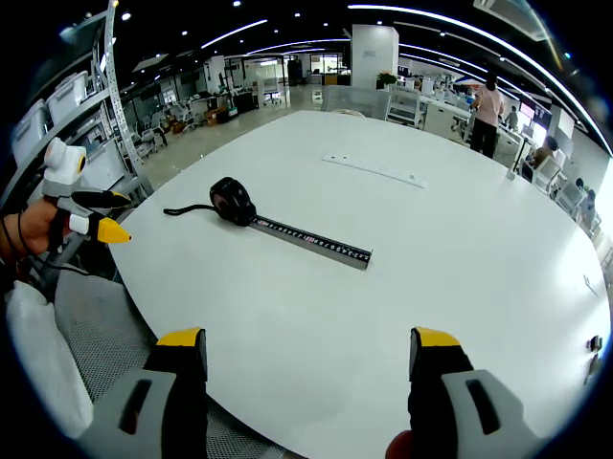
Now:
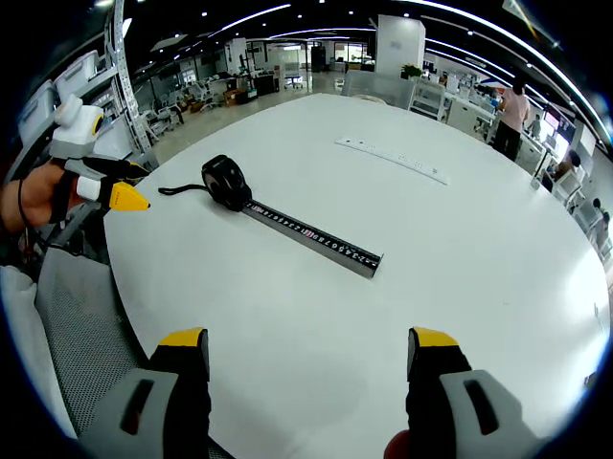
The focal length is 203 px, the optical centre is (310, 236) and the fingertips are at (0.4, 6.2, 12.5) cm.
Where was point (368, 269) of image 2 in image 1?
[362, 262]
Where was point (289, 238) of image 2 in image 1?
[293, 244]
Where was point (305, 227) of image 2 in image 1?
[306, 234]
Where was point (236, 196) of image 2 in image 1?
[243, 213]
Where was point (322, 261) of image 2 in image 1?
[321, 261]
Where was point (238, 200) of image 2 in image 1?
[244, 216]
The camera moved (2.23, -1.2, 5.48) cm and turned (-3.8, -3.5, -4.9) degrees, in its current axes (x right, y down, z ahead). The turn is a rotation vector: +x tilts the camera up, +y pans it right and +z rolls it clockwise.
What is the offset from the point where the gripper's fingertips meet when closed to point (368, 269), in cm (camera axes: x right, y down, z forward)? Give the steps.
In image 1: (362, 262)
Lens distortion: small
Corrected for the turn = (362, 262) rotated by (3.8, 3.5, 4.9) degrees = (373, 254)
Shift in y = 254 - 269 = -15 px
Pixels from centre = 254 - 236 = 18 px
Depth = (focal length × move down - pixels from centre × move ahead) / shift = (203 × (-1.2) - 18 × 5.48) / (-15) = (-243.6 - 98.64) / (-15) = -342.24 / (-15) = 22.8 cm
Right of the camera ≈ 6.8 cm
Down from the camera ≈ 3.9 cm
From the fingertips = (right, down, depth) - fingertips = (6.8, 3.9, 22.8) - (0.4, 6.2, 12.5) = (6.4, -2.3, 10.3) cm
Is that point where the fingertips would close? no
